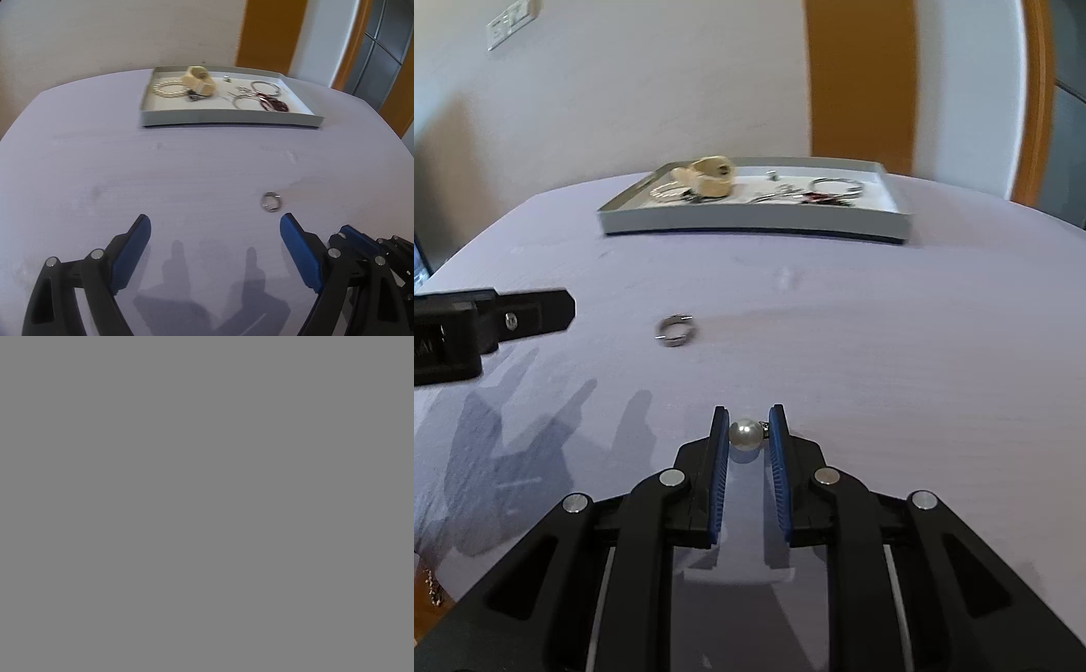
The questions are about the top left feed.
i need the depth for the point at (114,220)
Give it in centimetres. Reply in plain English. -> About 15.4 cm.
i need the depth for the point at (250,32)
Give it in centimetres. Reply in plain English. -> About 35.4 cm.
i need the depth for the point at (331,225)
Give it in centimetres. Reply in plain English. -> About 16.4 cm.
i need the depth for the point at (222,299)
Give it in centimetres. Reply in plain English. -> About 11.8 cm.
